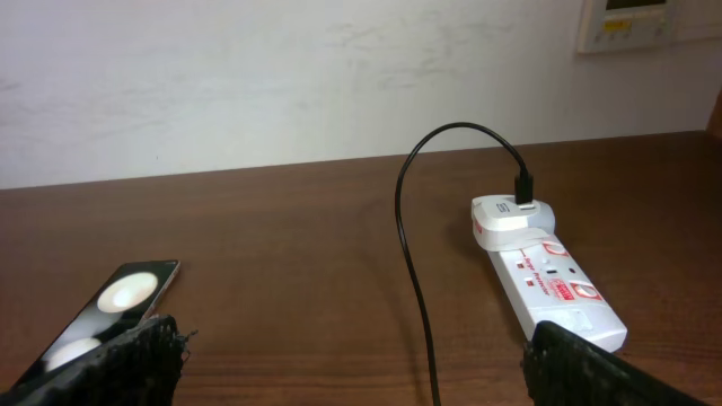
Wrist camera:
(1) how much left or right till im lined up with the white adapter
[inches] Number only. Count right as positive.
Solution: 6.1
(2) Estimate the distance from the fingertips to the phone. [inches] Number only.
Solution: 13.9
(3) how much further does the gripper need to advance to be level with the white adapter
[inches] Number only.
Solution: 6.4
